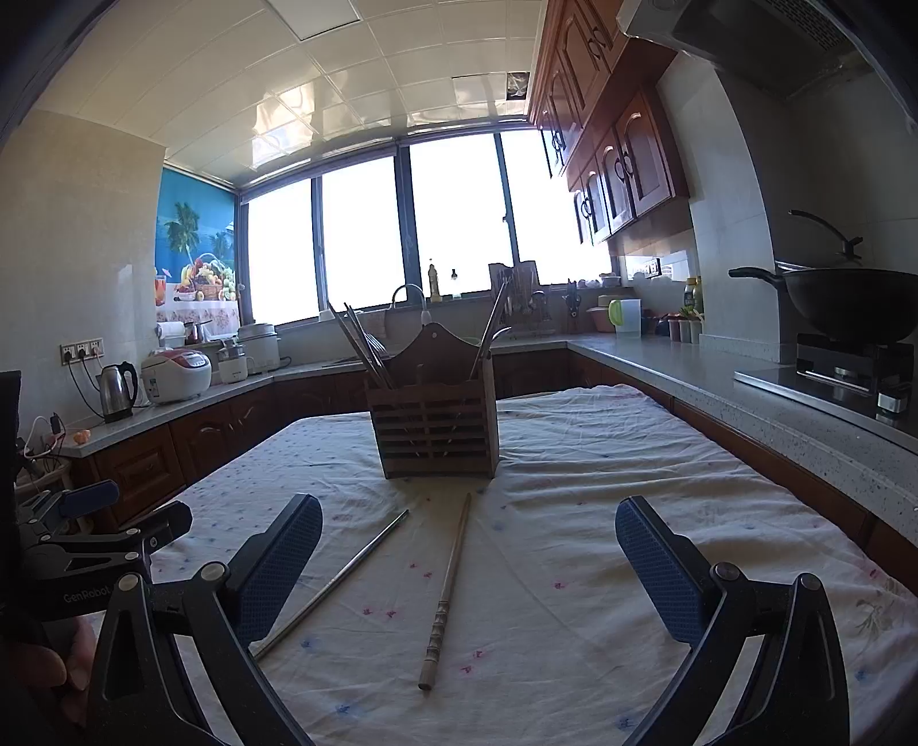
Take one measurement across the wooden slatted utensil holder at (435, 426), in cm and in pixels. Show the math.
True span ≈ 19.2 cm
Edge pixels: (425, 326), (436, 475)
Apparent span = sqrt((436 - 425)^2 + (475 - 326)^2) = 149 px
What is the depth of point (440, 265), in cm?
213.7
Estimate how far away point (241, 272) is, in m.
2.169
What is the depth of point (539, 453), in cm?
45.5
